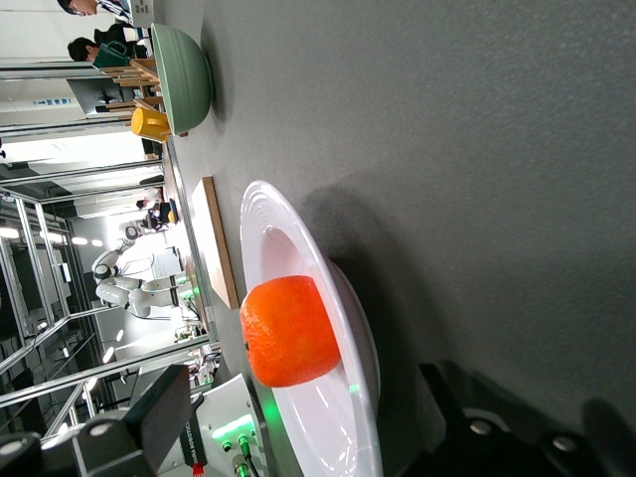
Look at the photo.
How much farther into the scene does the spot at pixel (245,230) lie than the spot at pixel (568,81)?
1. 21.2 centimetres
2. 37.6 centimetres
1

If you measured from the camera, how much farther would the spot at pixel (143,62) be than the spot at pixel (317,413)?
1. 23.0 centimetres
2. 76.0 centimetres
3. 41.8 centimetres
2

How far do you reckon the spot at pixel (300,79) is from the spot at pixel (584,291)?
1. 19.3 centimetres
2. 4.5 centimetres
3. 9.3 centimetres
4. 40.2 centimetres
1

Depth to the spot at pixel (300,79), please.
1. 6.0 centimetres
2. 11.8 centimetres
3. 23.3 centimetres
3

The spot at pixel (336,126): more than 26 centimetres from the lens or not?
1. Yes
2. No
2

